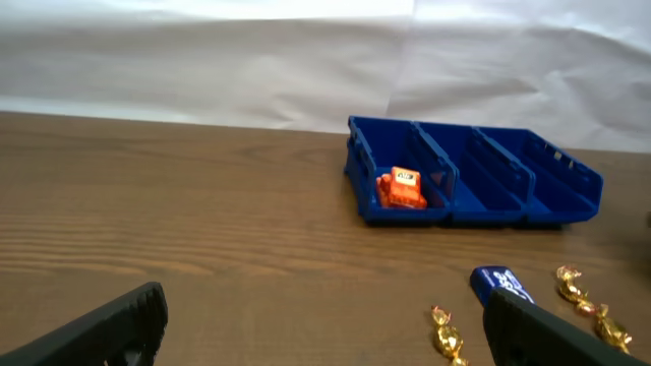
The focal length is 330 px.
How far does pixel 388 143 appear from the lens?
50.1 centimetres

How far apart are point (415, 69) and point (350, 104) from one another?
125 mm

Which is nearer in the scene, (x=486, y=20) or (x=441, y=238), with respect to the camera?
(x=441, y=238)

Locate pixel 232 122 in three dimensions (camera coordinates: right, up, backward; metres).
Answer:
(-0.155, 0.111, -0.596)

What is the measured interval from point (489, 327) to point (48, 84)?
2.270 feet

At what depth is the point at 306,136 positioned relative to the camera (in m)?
0.603

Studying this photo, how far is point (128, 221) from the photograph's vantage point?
361 millimetres

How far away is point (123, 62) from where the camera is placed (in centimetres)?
52.6

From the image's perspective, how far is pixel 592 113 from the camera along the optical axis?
0.651m

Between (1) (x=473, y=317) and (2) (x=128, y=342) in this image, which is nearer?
(2) (x=128, y=342)

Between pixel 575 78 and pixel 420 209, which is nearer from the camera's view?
pixel 420 209

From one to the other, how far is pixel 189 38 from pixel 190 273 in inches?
15.10

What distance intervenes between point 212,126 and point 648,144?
0.918 meters

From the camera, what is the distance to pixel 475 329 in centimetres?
29.1

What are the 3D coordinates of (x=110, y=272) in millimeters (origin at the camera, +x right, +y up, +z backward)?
(-191, -82, -300)

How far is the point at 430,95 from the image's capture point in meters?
0.596

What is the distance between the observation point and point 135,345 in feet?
0.288
